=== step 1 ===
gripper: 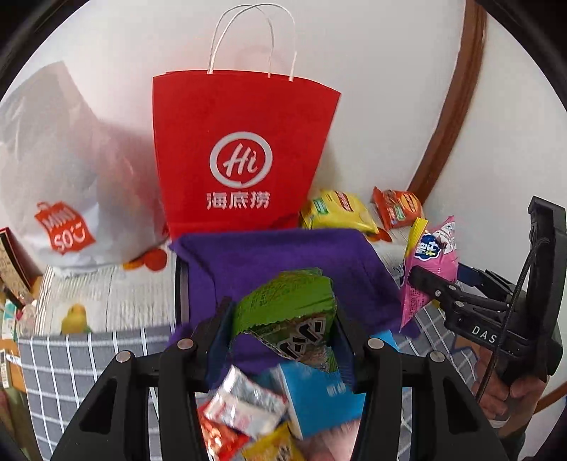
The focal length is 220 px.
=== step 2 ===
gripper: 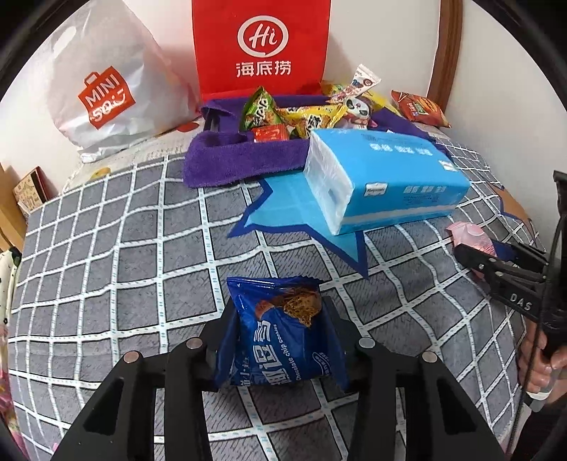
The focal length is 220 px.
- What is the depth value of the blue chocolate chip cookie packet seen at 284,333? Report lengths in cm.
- about 9.4 cm
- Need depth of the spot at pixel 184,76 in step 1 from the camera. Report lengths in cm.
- about 16.2 cm
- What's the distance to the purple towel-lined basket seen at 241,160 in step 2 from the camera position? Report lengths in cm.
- about 18.9 cm
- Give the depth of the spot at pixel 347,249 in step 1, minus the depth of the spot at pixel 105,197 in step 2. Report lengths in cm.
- 20.7 cm
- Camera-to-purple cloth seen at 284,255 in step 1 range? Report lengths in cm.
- about 36.8 cm
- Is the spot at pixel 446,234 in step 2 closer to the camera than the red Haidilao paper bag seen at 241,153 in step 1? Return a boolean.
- true
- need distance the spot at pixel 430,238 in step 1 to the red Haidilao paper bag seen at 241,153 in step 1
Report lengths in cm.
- about 23.9 cm
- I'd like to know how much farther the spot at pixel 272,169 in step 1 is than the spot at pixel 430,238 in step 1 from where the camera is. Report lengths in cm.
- about 12.8 cm
